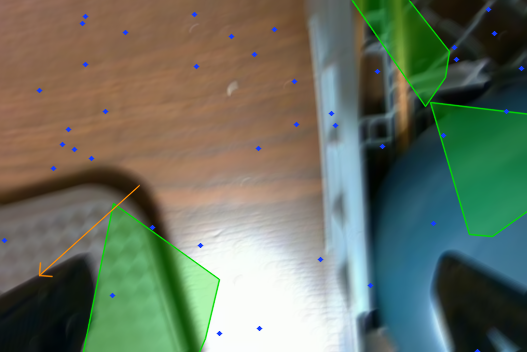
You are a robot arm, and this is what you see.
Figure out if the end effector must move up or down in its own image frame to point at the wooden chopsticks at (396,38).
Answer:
Direction: up.
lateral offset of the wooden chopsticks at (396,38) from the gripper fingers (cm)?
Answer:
It comes to 8.5cm to the right.
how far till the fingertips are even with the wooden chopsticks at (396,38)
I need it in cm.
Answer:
Something like 15.5cm.
